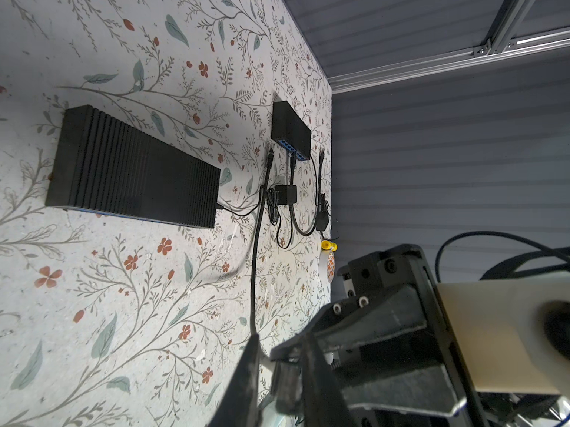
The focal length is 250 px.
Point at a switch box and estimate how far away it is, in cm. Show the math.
Position in the image: (133, 183)
Edge pixels: (56, 154), (219, 177)
Span in pixels = √((219 − 56)² + (177 − 154)²) = 165 px
Physical span ≈ 14.2 cm
Depth = focal length × physical span / span in pixels = 250 × 14.2 / 165 = 21.5 cm
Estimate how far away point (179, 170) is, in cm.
23.9
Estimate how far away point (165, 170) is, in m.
0.22
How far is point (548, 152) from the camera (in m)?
0.65
